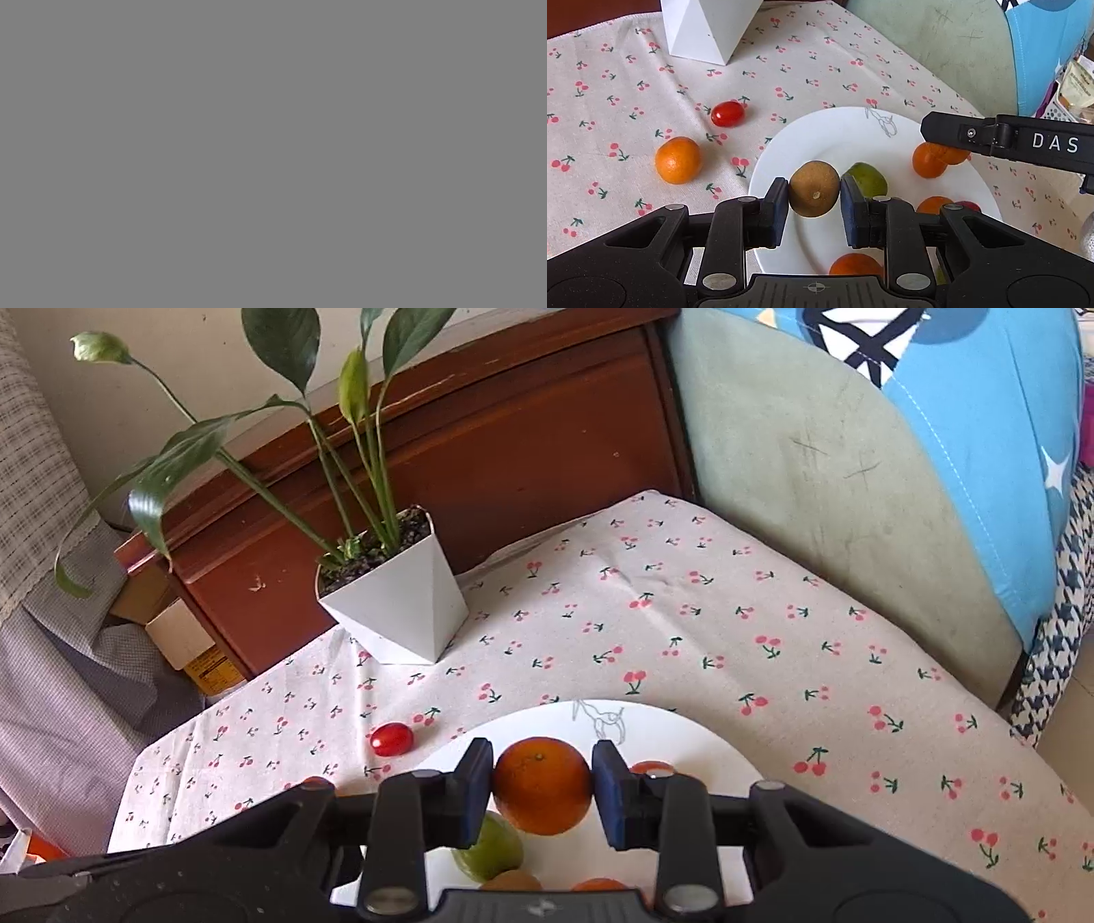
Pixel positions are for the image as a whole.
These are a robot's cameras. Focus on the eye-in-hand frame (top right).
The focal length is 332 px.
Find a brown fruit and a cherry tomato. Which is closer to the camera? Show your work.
Brown fruit: pixel (815, 187), depth ≈ 14.0 cm
Cherry tomato: pixel (728, 113), depth ≈ 24.1 cm
Depths: 14.0 < 24.1
Answer: brown fruit
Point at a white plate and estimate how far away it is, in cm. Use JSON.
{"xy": [816, 136], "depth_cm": 25.2}
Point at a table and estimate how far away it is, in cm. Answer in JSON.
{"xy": [595, 83], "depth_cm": 23.3}
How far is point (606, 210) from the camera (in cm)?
16.5
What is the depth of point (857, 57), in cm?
37.9
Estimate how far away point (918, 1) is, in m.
0.441
